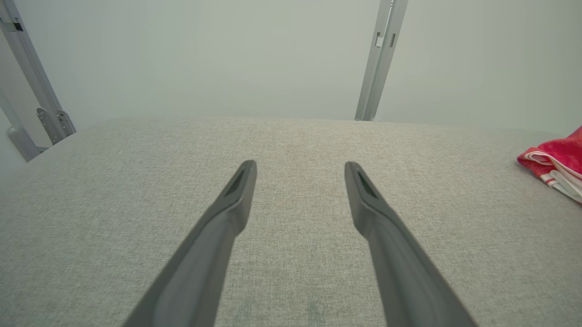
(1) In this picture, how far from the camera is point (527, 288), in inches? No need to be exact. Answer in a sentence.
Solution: The camera is separated from point (527, 288) by 7 inches.
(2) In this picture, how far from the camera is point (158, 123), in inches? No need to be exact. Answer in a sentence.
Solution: The estimated depth of point (158, 123) from the camera is 15 inches.
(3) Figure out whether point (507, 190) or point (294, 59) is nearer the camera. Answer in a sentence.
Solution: Comparing how far point (294, 59) and point (507, 190) are from the camera, the nearer is point (507, 190).
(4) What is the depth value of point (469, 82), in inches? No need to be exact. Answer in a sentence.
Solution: Measured from the camera, point (469, 82) is 27 inches away.
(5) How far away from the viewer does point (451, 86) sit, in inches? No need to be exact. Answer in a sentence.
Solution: The estimated depth of point (451, 86) from the camera is 27 inches.
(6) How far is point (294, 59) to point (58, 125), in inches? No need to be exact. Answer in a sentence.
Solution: The estimated distance from point (58, 125) to point (294, 59) is 33 inches.
